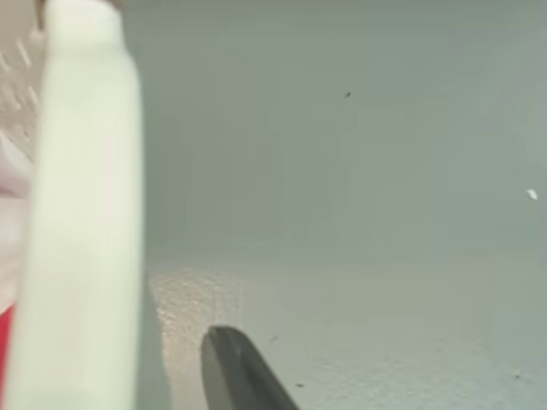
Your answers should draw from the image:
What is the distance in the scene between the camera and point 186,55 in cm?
24.2

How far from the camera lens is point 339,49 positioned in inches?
9.66

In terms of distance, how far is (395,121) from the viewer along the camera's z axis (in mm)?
238

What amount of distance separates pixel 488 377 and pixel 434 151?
0.070 m

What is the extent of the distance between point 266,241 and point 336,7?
0.273 ft

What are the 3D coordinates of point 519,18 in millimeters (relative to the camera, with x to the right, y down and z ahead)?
(74, -56, 252)

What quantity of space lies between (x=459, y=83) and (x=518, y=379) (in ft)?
0.306

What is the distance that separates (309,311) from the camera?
21.3 cm

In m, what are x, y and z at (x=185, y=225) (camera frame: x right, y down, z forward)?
(-0.028, 0.006, 0.220)

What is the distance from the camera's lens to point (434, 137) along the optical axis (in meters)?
0.236

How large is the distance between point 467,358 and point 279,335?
0.175 ft

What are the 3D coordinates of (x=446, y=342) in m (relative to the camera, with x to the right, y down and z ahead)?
(0.049, 0.040, 0.214)

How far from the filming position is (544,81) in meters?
0.245

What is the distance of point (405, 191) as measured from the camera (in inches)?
9.03

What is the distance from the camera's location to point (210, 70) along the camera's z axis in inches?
9.46

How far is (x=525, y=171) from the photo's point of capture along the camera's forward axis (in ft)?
0.767
